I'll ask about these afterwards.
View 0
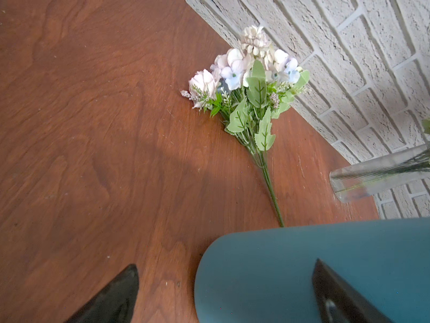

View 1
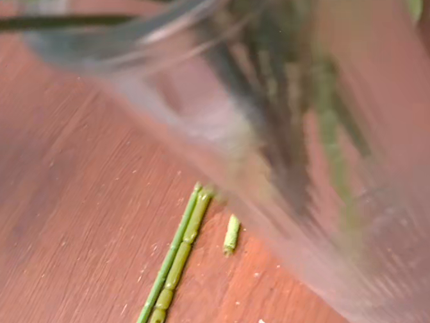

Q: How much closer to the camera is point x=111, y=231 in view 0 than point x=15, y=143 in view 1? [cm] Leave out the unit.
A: 30.3
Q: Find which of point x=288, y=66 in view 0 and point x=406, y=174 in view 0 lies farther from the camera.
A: point x=406, y=174 in view 0
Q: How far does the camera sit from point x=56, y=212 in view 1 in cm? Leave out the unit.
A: 38.4
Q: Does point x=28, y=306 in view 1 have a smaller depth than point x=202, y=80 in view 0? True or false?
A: False.
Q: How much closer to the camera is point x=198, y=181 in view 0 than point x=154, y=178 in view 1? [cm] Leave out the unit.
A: 11.0
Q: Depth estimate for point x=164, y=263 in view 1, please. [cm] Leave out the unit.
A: 29.4
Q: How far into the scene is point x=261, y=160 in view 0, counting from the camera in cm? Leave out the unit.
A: 29.9
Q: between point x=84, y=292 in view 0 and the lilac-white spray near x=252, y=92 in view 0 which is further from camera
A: lilac-white spray near x=252, y=92 in view 0
